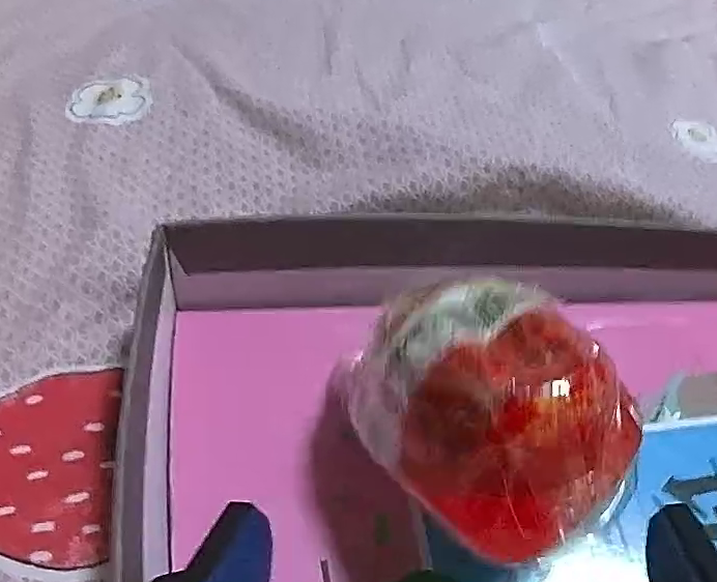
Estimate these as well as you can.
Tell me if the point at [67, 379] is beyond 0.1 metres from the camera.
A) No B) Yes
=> B) Yes
